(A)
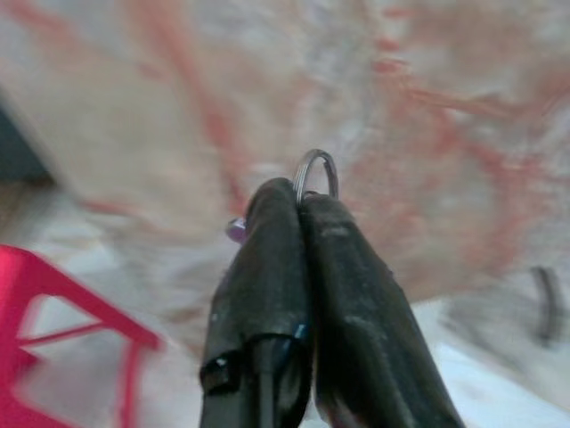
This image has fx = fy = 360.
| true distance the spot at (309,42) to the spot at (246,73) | 0.052 meters |
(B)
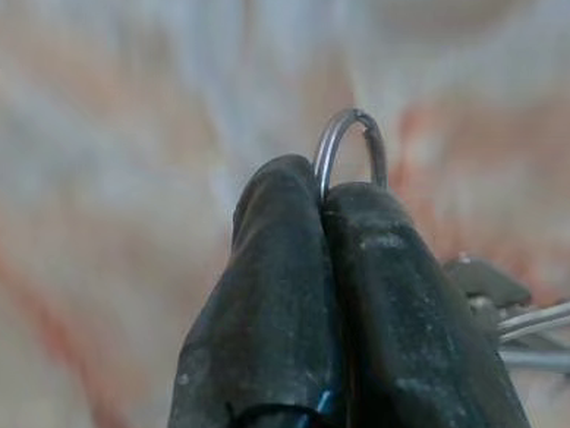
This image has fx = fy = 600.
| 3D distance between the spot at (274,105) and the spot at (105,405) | 0.143 meters |
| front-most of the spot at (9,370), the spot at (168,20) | The spot at (168,20) |
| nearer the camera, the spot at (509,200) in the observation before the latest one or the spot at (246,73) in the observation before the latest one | The spot at (246,73) in the observation before the latest one |
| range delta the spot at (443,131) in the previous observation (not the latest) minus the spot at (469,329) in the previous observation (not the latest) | -0.497 meters |
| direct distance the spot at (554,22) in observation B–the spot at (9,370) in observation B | 0.229 meters |
